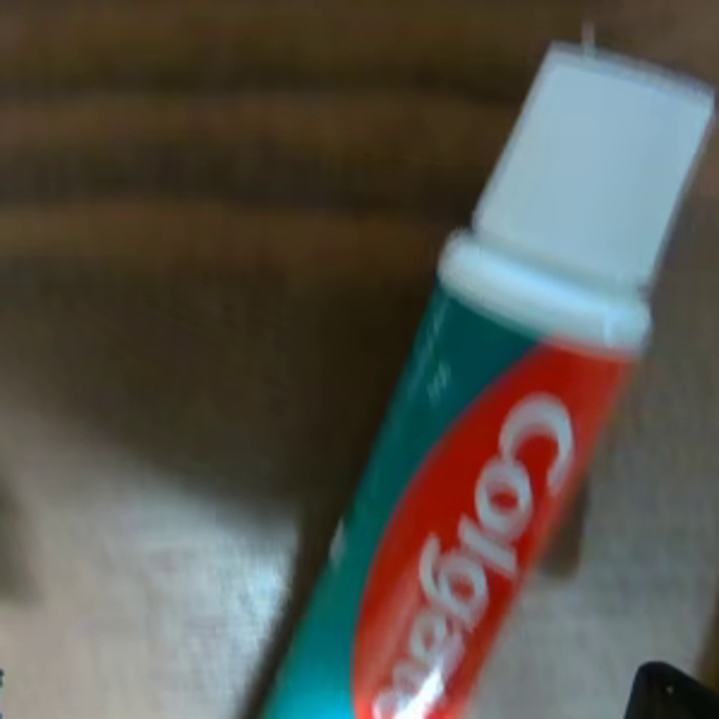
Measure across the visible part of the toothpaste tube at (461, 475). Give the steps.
Actual size ≈ 2.1 cm
Endpoints: (378, 443), (558, 514)
Size in the image = √((558 - 378)² + (514 - 443)²) = 193 px
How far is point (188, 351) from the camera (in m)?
0.094
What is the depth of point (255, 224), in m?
0.088
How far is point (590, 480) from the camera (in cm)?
10.0
